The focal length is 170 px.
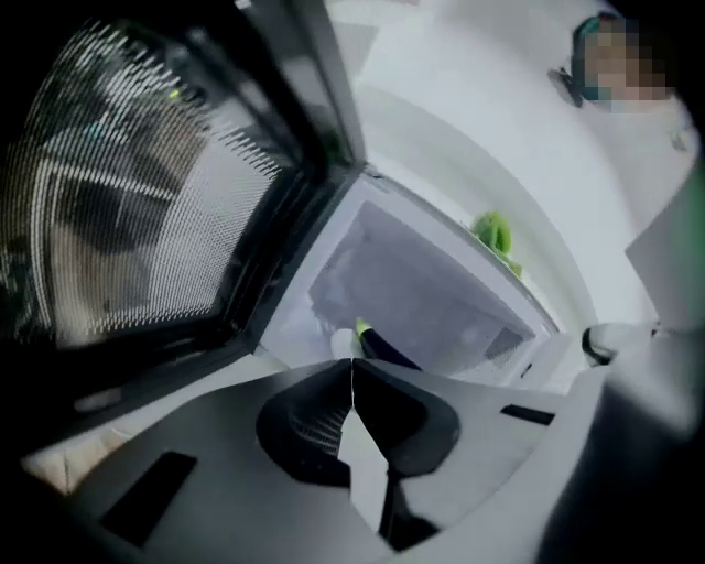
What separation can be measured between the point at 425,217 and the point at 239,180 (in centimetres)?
14.8

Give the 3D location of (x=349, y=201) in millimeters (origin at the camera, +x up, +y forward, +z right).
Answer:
(77, 150, -3)

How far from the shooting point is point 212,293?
0.314 feet

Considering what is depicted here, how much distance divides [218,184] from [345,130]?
81mm

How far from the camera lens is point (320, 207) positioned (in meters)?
0.12

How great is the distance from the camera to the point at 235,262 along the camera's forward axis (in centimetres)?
10.1

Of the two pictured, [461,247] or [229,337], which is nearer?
[229,337]

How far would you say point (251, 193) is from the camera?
80 millimetres

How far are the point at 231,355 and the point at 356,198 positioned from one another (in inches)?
7.55

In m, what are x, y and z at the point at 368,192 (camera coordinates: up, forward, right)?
(0.085, 0.148, 0.015)

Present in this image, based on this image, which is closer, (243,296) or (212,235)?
(212,235)

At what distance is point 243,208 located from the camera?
0.08 meters

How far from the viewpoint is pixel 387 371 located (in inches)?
3.22

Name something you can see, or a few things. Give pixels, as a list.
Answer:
- white microwave (442, 274)
- eggplant (383, 347)

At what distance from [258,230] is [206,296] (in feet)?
0.19

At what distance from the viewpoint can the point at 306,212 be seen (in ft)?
0.38

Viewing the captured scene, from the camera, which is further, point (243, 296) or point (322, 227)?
point (322, 227)

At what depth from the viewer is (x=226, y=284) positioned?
10.4 centimetres
